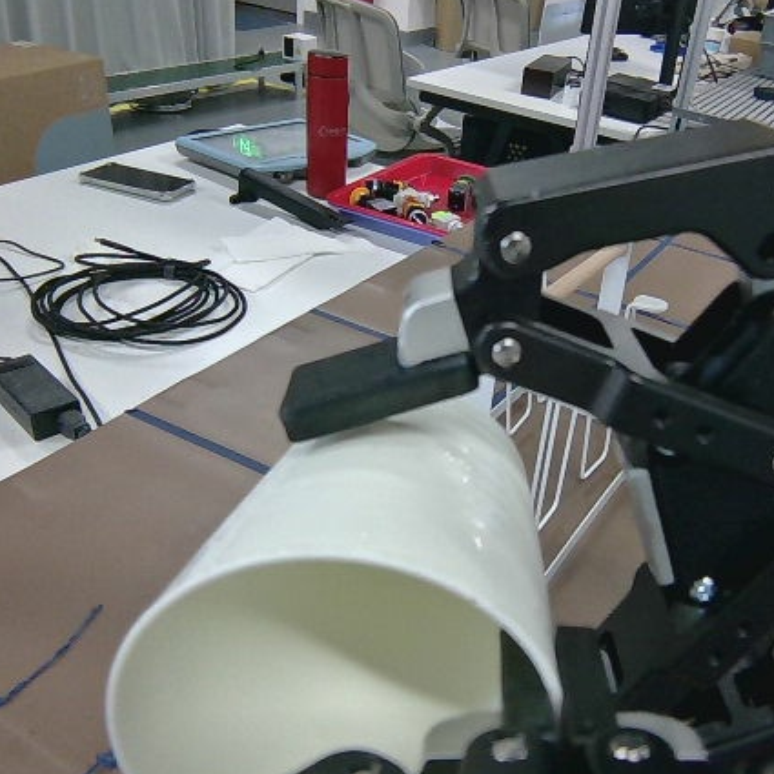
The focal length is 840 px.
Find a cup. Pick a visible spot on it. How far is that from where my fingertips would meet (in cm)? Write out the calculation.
Where the fingertips would meet: at (559, 678), depth: about 16.0 cm
Cup: at (337, 621), depth: about 19.8 cm
Ahead = object depth - fingertip depth = 19.8 - 16.0 = 3.8 cm
Right of the fingertips: about -4.9 cm
Down from the fingertips: about 0.0 cm
Total distance = sqrt(ahead^2 + right^2 + down^2) = sqrt(3.8^2 + (-4.9)^2 + 0.0^2) = 6.2 cm
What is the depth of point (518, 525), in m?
0.17
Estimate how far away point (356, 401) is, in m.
0.15
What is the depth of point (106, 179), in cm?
131.3
